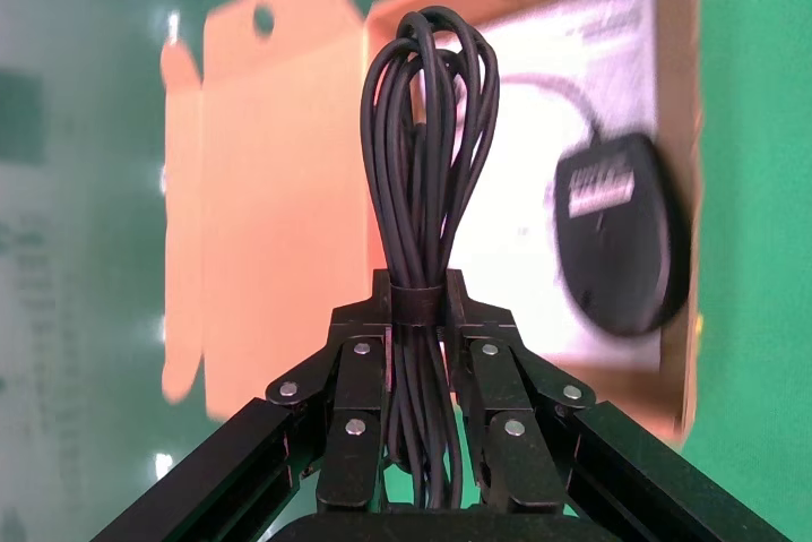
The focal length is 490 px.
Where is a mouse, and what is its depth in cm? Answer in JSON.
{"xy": [621, 231], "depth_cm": 24.2}
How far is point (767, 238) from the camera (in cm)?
21.4
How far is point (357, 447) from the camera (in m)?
0.090
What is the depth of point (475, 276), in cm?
30.1
